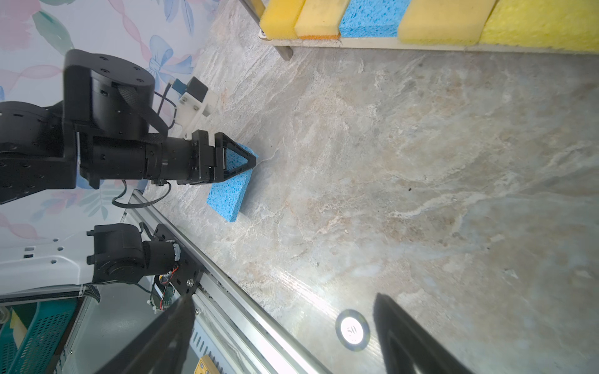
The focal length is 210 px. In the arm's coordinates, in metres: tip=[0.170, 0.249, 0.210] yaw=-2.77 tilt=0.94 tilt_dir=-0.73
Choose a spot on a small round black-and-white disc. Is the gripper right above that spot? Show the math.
Small round black-and-white disc: at (353, 329)
Spot straight below the gripper: (368, 279)
Error right in the picture ≈ -0.025 m
Error up in the picture ≈ -0.053 m
Picture right, in the arm's axes = (cos(yaw), sin(yaw)) = (cos(-2.77), sin(-2.77)) = (-0.932, -0.363)
Picture up, in the arm's axes = (-sin(yaw), cos(yaw)) = (0.363, -0.932)
Move = error right × picture right + error up × picture up = -0.025 × (-0.932, -0.363) + (-0.053) × (0.363, -0.932) = (0.004, 0.058) m
Target = tip + move = (0.170, 0.249) + (0.004, 0.058) = (0.174, 0.307) m
Length of the move = √(0.004² + 0.058²) = 0.058 m
Lined up (within 0.02 m)? 0.058 ≥ 0.02, so no
